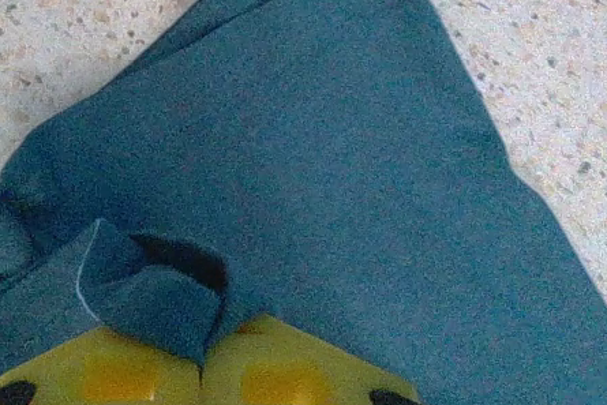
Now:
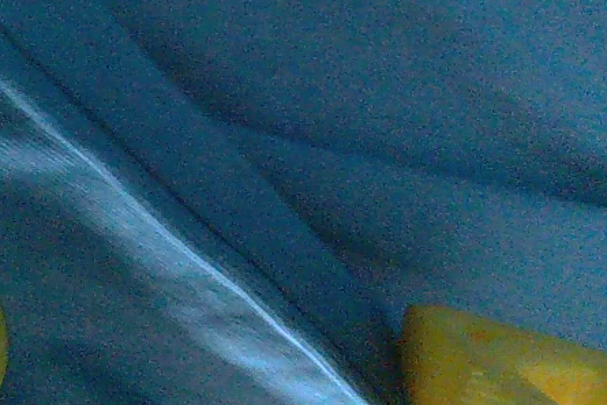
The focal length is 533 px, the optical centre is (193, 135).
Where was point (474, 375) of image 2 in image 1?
on the gripper
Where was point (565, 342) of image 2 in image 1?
on the gripper
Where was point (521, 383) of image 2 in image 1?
on the gripper
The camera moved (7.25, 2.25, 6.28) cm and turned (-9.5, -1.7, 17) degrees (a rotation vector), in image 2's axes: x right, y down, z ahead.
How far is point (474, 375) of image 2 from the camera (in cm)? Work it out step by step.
In image 1: it moves with the camera, so can't triangulate
Depth: about 7.0 cm
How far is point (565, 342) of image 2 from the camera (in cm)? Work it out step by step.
In image 1: it moves with the camera, so can't triangulate
Depth: about 7.3 cm
